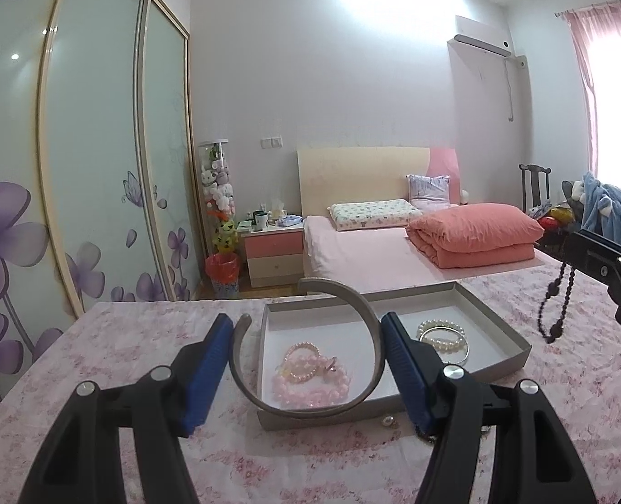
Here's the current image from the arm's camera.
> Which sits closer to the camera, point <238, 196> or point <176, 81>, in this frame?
Point <176, 81>.
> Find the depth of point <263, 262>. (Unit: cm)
It's 207 cm away.
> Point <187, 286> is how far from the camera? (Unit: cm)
Point <187, 286> sits about 185 cm away.
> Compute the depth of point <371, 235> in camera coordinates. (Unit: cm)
It's about 176 cm away.
